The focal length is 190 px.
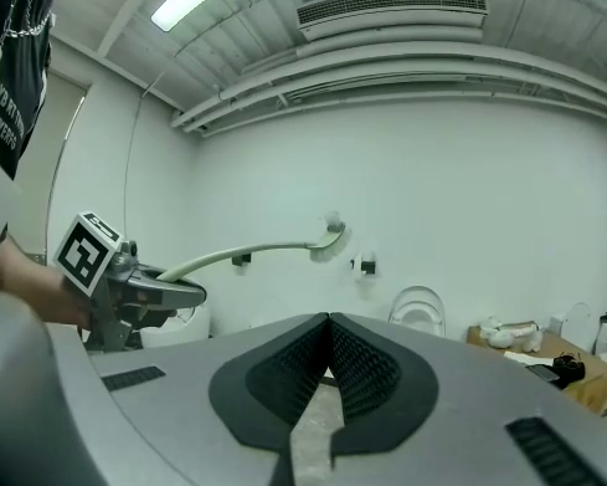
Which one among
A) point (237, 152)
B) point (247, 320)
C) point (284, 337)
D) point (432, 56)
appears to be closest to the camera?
point (284, 337)

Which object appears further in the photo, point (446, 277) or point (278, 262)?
point (278, 262)

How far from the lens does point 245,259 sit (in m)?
1.734

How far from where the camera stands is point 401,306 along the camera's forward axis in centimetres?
98.4

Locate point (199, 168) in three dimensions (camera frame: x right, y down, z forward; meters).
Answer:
(-1.369, -0.911, 2.216)

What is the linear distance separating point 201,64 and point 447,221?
8.393 ft

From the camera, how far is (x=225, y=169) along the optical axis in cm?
198.4

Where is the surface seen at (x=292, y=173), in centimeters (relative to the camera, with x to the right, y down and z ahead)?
(-10.9, -60.4, 159.0)

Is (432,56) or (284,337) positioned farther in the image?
(432,56)

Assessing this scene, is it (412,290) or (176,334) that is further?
(176,334)

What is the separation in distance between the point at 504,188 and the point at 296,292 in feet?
5.835

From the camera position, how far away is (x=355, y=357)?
78 millimetres

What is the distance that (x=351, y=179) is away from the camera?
1.355 m

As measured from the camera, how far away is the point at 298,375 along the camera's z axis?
0.079 m

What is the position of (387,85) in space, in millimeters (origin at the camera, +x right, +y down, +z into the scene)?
(684, -1342, 1170)

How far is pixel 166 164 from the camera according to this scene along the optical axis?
6.323 feet

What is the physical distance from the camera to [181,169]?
2.110 meters

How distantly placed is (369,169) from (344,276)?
32.62 inches

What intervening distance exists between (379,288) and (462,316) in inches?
24.32

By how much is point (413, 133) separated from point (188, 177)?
8.431 feet

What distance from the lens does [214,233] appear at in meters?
1.983

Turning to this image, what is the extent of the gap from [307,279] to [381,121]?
4.664 feet

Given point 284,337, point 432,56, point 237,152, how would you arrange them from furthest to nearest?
point 237,152
point 432,56
point 284,337
